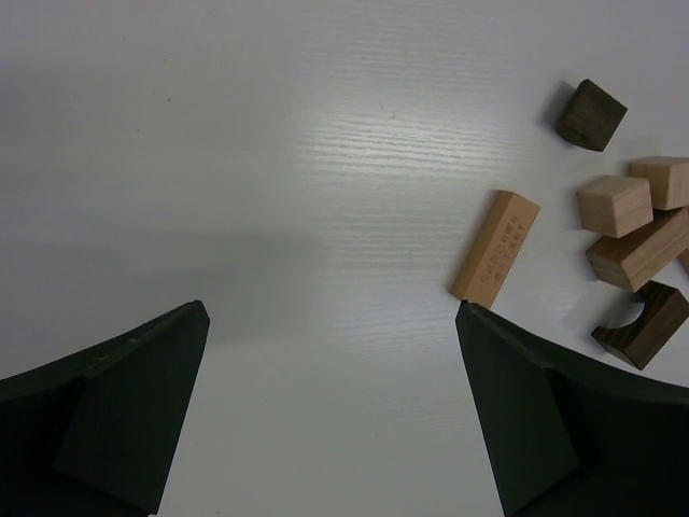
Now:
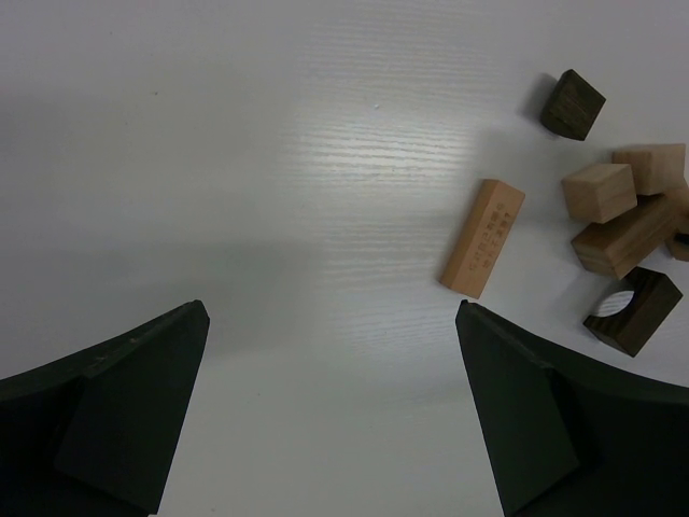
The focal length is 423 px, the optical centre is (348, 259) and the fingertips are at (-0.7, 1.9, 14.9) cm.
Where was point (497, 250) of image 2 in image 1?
[509, 262]
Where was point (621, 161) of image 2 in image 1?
[639, 174]
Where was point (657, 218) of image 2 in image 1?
[673, 232]
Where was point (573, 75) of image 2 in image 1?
[589, 85]
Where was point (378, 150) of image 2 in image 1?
[393, 159]
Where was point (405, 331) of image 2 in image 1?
[413, 340]
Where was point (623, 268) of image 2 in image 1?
[638, 281]
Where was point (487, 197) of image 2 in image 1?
[501, 210]
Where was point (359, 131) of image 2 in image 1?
[374, 141]
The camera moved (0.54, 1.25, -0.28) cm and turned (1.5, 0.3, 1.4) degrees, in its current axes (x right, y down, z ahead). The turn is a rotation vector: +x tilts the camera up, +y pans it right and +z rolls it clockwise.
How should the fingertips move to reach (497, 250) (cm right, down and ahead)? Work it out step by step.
Same point in image 1: (509, 262)
Lens distortion: small
Corrected for the turn = (509, 262) rotated by (-1.5, -0.3, -1.4) degrees = (507, 269)
Parallax in y = 269 − 250 = 19 px
Pixels from centre = 269 − 259 = 10 px
Depth = (focal length × move down − pixels from centre × move ahead) / parallax = (423 × 1.25 − 10 × (-0.28)) / 19 = (528.75 − (-2.8)) / 19 = 531.55 / 19 = 28.0 cm
Right of the camera = (x − centre x) × depth / focal length = (497 − 348) × 28.0 / 423 = 9.9 cm
Down from the camera = (y − centre y) × depth / focal length = (250 − 259) × 28.0 / 423 = -0.6 cm
Offset = (right, down, depth) − fingertips = (9.9, -0.6, 28.0) − (-0.7, 1.9, 14.9) = (10.6, -2.5, 13.1) cm
If I closed now, would that point be between the fingertips? no
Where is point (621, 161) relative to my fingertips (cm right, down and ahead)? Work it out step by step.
Same point in image 1: (639, 174)
Lens distortion: small
Corrected for the turn = (639, 174) rotated by (-1.5, -0.3, -1.4) degrees = (632, 179)
Parallax in y = 179 − 161 = 18 px
Pixels from centre = 179 − 259 = -80 px
Depth = (focal length × move down − pixels from centre × move ahead) / parallax = (423 × 1.25 − (-80) × (-0.28)) / 18 = (528.75 − 22.4) / 18 = 506.35 / 18 = 28.1 cm
Right of the camera ≈ 18.3 cm
Down from the camera ≈ -6.6 cm
Offset = (right, down, depth) − fingertips = (18.3, -6.6, 28.1) − (-0.7, 1.9, 14.9) = (19.0, -8.5, 13.2) cm
If I closed now, would that point be between the fingertips? no
